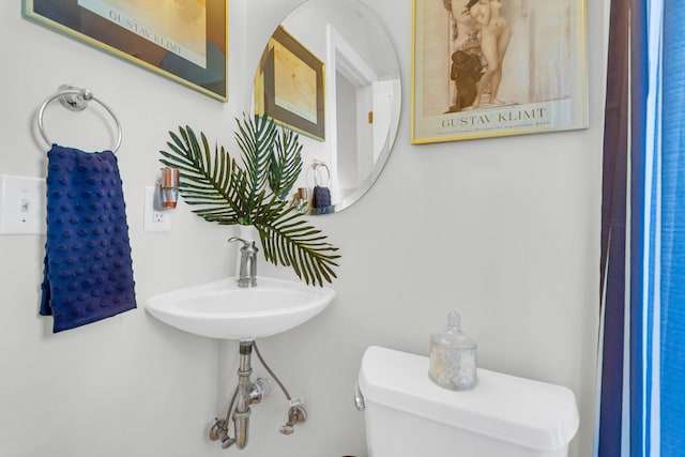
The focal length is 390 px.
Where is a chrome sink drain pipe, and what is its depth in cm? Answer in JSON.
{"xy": [249, 398], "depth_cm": 110.2}
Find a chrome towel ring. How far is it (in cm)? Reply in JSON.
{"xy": [76, 105], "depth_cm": 82.5}
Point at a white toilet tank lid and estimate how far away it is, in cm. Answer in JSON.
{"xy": [474, 406], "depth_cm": 74.1}
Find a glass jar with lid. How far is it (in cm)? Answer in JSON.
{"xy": [453, 356], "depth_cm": 80.3}
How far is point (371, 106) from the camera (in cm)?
106.7
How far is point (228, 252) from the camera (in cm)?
123.7
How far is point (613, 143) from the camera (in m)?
0.777
